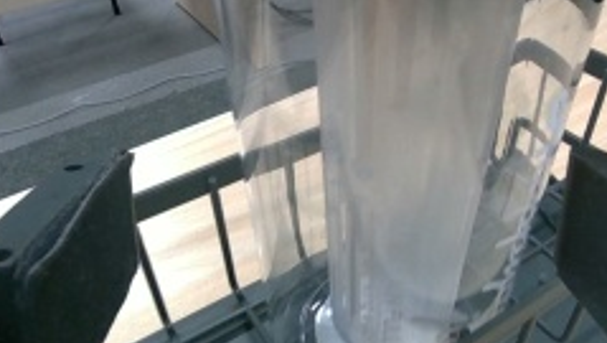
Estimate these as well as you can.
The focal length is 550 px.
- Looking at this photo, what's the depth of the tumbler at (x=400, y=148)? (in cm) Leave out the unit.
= 10.0
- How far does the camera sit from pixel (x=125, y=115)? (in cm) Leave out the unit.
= 154.1
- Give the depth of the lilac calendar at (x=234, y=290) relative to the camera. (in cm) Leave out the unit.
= Lilac calendar not visible.
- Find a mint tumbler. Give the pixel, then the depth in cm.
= No mint tumbler visible.
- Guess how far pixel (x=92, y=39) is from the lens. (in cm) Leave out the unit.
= 189.5
